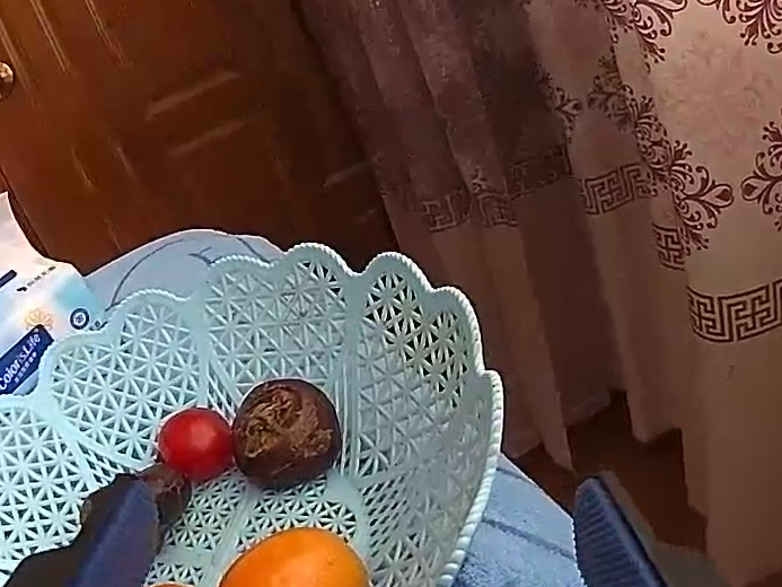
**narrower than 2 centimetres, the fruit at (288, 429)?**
no

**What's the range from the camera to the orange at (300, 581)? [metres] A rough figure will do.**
0.16 metres, roughly.

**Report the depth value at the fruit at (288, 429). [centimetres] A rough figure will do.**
About 23 centimetres from the camera.

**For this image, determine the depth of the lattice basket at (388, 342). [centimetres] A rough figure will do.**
24 centimetres from the camera.

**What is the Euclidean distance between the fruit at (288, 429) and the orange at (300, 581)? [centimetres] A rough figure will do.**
Approximately 7 centimetres.

